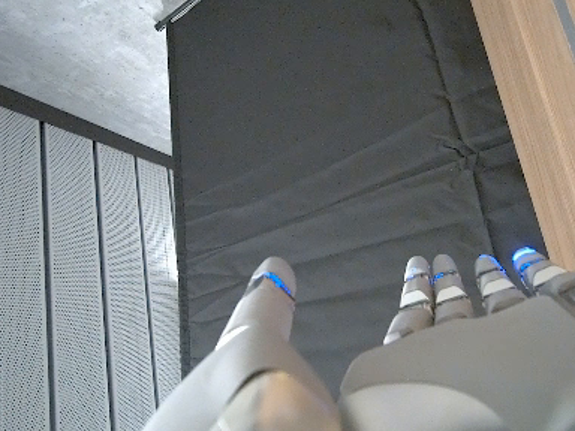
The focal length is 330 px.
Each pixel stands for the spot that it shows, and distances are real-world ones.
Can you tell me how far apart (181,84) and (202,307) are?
641 mm

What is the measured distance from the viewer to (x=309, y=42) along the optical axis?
33.72 inches

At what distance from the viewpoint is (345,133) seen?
74.7cm

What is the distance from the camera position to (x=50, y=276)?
149.3 centimetres

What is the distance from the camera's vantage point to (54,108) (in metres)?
1.712

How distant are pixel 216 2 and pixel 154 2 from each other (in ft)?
0.797

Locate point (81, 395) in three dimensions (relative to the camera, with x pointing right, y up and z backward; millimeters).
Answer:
(-753, -636, -1443)

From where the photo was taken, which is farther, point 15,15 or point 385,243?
point 15,15

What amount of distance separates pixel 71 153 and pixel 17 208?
0.321 metres

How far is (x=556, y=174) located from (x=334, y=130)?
508 millimetres

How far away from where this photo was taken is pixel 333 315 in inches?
27.50

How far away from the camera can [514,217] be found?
0.502 m

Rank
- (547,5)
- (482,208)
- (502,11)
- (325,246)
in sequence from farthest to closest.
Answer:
(325,246), (482,208), (502,11), (547,5)

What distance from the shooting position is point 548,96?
289 millimetres

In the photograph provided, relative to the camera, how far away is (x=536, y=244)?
0.472m

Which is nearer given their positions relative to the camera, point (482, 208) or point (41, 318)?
point (482, 208)

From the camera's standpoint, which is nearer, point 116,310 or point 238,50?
point 238,50

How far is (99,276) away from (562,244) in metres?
1.718

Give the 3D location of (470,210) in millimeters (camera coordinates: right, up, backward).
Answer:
(335, 10, -551)

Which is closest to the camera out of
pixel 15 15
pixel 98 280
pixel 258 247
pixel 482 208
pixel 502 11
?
pixel 502 11

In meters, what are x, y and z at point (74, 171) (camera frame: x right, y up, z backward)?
(-0.879, 0.166, -1.692)

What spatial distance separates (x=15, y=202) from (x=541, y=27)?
1.709 metres

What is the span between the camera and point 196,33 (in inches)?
45.62
